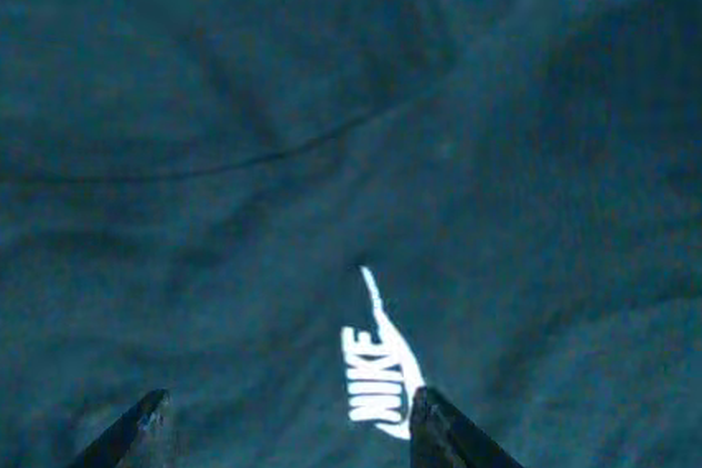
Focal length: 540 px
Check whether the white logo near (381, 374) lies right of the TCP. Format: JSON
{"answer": true}
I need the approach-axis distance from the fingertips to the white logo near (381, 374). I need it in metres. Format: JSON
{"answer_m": 0.046}
